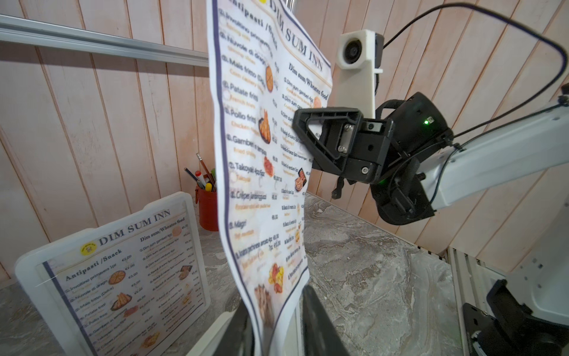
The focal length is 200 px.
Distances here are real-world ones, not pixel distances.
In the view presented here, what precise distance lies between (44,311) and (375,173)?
33.8 centimetres

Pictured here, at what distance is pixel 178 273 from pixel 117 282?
0.081 meters

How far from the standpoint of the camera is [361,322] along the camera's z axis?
0.388m

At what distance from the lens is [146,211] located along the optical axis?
0.245 m

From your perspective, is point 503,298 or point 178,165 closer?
point 503,298

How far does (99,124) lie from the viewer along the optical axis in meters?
0.410

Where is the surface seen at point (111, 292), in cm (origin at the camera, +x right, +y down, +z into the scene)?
(-19.5, 11.9, 23.0)

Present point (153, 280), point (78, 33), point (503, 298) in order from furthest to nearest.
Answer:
1. point (503, 298)
2. point (78, 33)
3. point (153, 280)

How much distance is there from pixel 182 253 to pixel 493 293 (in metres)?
0.535

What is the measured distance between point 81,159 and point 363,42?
537mm

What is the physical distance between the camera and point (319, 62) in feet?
0.592

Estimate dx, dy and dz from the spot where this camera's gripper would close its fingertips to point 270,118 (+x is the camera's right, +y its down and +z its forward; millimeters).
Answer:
(-6, -90, 37)

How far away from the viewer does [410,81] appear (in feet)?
1.885

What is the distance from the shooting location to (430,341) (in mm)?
380

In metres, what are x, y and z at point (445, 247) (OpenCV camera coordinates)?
(0.540, 0.199, 0.644)

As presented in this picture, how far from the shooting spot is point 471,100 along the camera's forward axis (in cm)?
51.5

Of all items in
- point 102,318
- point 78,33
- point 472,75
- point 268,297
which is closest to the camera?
point 268,297

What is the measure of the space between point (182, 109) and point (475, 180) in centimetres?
61.2

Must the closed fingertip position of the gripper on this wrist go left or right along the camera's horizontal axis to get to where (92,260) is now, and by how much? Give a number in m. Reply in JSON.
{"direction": "left", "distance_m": 0.197}

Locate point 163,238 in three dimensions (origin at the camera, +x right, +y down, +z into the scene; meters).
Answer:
(-0.157, 0.072, 0.270)

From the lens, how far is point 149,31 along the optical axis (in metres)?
0.428

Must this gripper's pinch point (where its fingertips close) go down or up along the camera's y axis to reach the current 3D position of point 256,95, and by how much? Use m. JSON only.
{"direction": "up", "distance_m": 0.094}

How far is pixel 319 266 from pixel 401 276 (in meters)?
0.211

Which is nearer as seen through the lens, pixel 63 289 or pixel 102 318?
pixel 63 289

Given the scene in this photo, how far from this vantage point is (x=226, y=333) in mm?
67

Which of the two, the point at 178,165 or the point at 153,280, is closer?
the point at 153,280

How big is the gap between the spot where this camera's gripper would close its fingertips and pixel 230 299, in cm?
34.7
